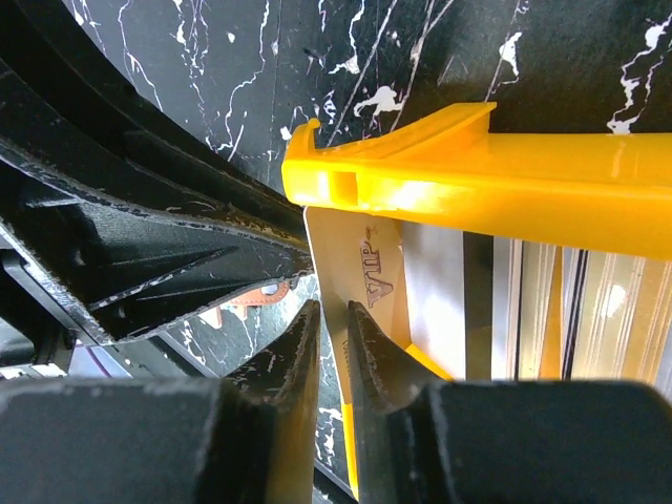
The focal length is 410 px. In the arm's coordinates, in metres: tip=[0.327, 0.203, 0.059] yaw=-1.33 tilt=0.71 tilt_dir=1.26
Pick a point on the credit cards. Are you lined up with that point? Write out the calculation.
Credit cards: at (368, 273)
Going straight down, the gripper lands at: (335, 309)
Gap right in the image ~ 0.007 m
Gap up in the image ~ 0.012 m
Image right, in the arm's axes = (cos(yaw), sin(yaw)) = (cos(-1.33), sin(-1.33)) = (0.238, -0.971)
Image up, in the arm's axes = (-sin(yaw), cos(yaw)) = (0.971, 0.238)
Move = gap right * image right + gap up * image up = 0.007 * (0.238, -0.971) + 0.012 * (0.971, 0.238) = (0.013, -0.004) m
New position = tip + move = (0.327, 0.203) + (0.013, -0.004) = (0.340, 0.199) m
Distance to move = sqrt(0.013**2 + (-0.004)**2) = 0.014 m
Lined up (within 0.02 m)? 0.014 < 0.02, so yes
